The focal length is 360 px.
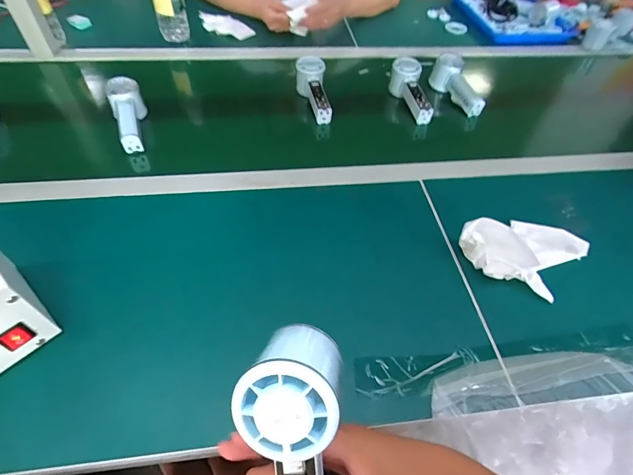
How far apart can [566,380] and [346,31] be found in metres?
0.964

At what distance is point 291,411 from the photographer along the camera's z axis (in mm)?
185

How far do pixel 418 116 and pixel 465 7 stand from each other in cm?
67.5

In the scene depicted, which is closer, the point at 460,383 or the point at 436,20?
the point at 460,383

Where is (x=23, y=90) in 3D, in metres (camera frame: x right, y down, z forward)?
(-0.956, -0.479, 1.175)

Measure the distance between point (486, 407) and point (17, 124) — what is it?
1543 mm

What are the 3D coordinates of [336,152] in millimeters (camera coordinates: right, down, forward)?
(52, -222, 950)

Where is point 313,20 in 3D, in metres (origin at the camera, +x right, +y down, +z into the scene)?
(-0.008, -0.540, 0.899)

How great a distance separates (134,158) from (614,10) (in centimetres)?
149.7

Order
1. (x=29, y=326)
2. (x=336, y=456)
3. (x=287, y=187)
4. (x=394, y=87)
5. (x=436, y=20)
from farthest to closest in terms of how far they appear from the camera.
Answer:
(x=436, y=20) → (x=394, y=87) → (x=287, y=187) → (x=29, y=326) → (x=336, y=456)

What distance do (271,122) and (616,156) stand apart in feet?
2.952

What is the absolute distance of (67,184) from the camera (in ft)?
1.906

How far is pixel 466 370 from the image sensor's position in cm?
39.7

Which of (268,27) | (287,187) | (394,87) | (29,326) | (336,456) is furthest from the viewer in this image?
(268,27)

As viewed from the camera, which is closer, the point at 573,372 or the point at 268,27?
the point at 573,372

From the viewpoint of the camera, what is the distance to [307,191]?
1.839 feet

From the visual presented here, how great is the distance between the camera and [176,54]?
0.888 metres

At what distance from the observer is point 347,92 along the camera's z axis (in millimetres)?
874

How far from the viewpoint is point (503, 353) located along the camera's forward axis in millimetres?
413

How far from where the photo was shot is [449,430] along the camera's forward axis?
0.365 meters

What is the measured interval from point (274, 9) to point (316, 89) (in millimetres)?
355

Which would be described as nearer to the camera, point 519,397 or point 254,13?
point 519,397

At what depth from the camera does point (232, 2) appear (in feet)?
3.222
